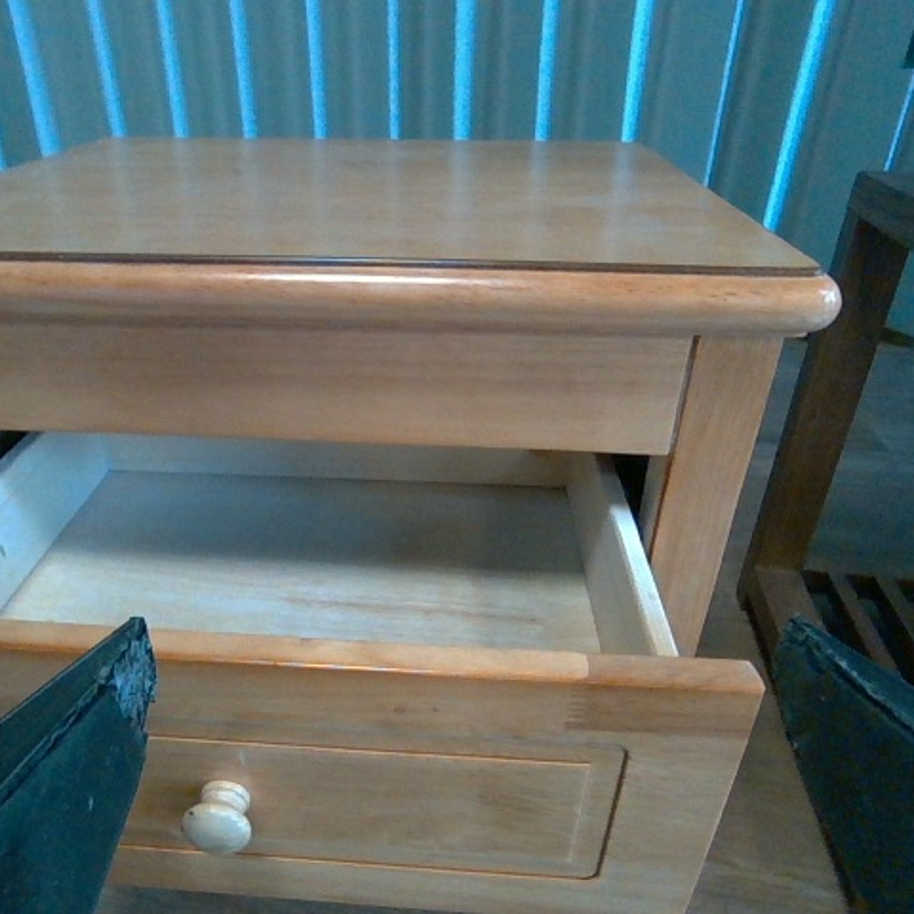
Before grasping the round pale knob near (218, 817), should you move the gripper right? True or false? false
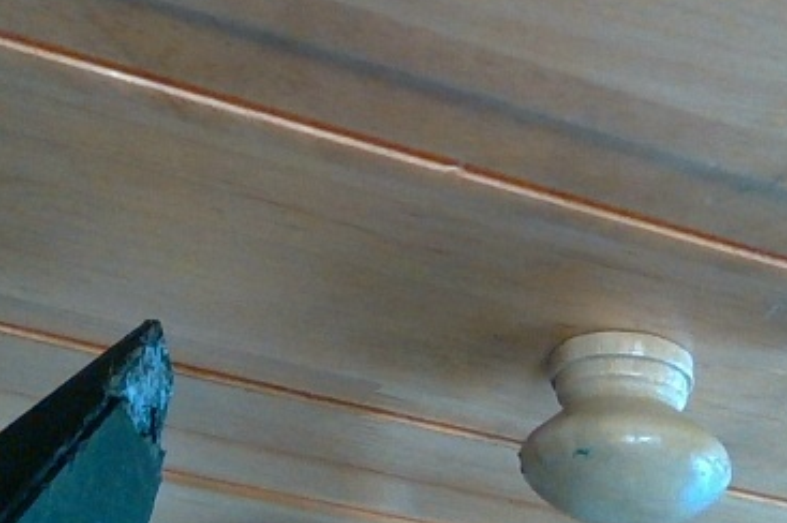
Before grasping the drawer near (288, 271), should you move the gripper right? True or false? false
